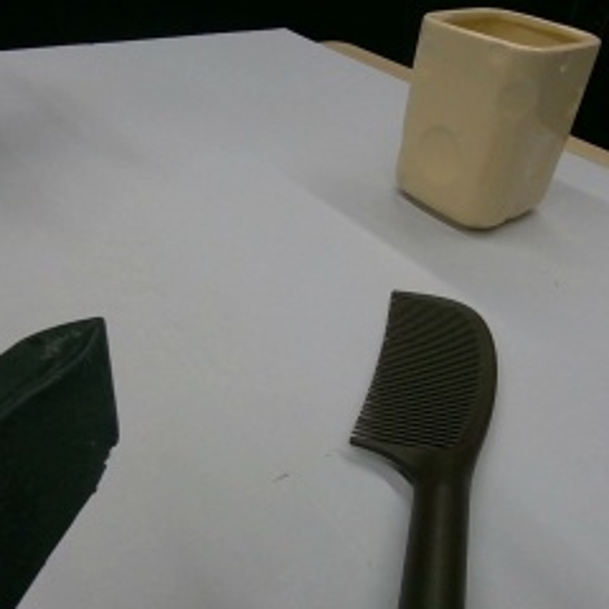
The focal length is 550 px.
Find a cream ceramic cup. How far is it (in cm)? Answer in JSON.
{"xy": [501, 62], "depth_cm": 27.7}
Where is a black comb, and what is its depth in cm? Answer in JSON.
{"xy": [427, 412], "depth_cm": 21.7}
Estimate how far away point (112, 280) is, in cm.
27.4
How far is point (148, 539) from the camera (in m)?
0.174
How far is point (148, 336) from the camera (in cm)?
24.5
